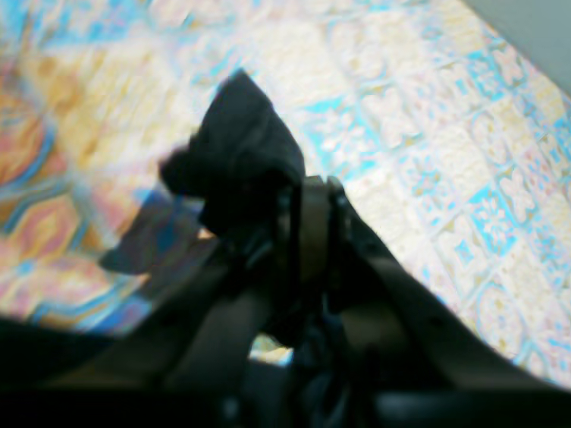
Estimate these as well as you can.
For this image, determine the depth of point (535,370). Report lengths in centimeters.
Looks like 35.6 centimeters.
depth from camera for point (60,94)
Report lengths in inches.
It's roughly 8.7 inches from the lens.
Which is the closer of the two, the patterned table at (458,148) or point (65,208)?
Point (65,208) sits closer.
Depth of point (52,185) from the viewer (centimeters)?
Estimated at 20.3 centimeters.
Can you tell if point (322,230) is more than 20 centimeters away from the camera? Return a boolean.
false
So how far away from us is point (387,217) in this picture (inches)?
12.4 inches from the camera.
